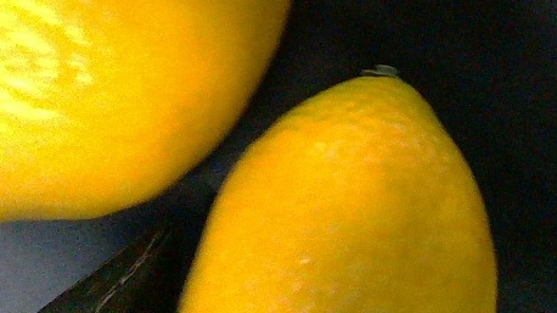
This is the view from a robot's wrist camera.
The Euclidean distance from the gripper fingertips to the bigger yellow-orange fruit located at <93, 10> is 6.7 centimeters.
